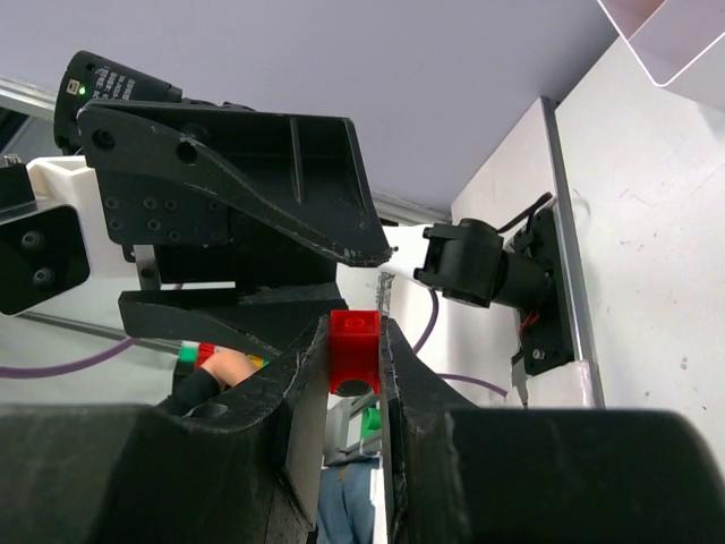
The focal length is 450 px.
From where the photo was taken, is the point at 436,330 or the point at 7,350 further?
the point at 7,350

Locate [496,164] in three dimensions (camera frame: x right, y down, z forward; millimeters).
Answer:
(204, -171, 725)

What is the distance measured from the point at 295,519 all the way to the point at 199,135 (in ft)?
0.477

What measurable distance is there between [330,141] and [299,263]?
0.063m

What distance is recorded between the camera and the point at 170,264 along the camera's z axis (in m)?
0.216

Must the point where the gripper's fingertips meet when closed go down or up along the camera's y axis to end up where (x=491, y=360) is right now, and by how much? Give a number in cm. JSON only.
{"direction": "down", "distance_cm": 10.7}

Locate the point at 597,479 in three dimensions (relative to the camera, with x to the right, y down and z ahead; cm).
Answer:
(1.6, 1.5, 3.0)

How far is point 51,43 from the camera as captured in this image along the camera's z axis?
0.656m

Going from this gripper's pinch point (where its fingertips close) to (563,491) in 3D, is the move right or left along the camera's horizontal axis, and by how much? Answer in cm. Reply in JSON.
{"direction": "right", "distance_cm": 1.8}

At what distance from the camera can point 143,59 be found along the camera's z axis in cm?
66.2

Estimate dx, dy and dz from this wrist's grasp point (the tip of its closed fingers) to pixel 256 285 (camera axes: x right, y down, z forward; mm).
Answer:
(-50, -11, 65)

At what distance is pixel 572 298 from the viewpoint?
468 millimetres

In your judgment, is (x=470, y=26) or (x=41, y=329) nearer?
(x=470, y=26)

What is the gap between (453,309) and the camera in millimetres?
762

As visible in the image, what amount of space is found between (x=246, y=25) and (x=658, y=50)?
0.495 meters

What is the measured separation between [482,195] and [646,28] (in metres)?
0.410

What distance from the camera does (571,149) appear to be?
1.797ft

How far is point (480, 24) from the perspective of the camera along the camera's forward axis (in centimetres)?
56.7

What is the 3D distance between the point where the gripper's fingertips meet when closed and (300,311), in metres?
0.054

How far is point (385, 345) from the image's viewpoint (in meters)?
0.112

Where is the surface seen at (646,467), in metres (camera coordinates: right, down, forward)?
(0.020, 0.014, 0.032)

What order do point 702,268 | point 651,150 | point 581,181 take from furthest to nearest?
point 581,181 > point 651,150 > point 702,268

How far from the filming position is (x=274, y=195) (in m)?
0.150

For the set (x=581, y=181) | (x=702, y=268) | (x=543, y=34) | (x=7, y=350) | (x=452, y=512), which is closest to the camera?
(x=452, y=512)

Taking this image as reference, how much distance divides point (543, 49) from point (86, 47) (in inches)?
25.62

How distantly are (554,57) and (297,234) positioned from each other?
23.19 inches

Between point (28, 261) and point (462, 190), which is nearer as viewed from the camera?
point (28, 261)
